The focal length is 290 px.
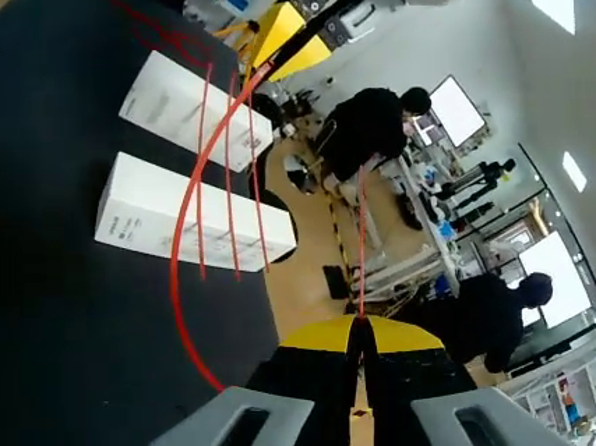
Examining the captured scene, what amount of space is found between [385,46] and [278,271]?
94.31 inches

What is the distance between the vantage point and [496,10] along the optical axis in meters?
2.04

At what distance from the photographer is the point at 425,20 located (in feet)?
7.23

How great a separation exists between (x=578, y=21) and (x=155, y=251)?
111.08 inches

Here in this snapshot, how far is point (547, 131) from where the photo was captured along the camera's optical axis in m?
3.19

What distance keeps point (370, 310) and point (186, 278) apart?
6.400ft

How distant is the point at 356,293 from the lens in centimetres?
209.1

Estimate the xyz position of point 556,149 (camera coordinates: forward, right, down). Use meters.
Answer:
(3.191, 4.002, -1.076)

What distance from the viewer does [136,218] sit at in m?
0.30

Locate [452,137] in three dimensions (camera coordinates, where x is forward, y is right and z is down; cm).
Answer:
(211.1, 126.4, -70.3)

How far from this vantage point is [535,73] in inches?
96.67

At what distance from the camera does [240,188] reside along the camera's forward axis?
0.58m

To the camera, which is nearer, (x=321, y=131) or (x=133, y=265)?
(x=133, y=265)

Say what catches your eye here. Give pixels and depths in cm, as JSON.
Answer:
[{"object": "blocks", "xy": [193, 106], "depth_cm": 43.6}]

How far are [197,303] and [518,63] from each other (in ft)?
14.74

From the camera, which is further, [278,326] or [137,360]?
[278,326]

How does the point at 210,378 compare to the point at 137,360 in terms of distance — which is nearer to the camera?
the point at 137,360

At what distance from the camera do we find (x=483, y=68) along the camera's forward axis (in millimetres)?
2824
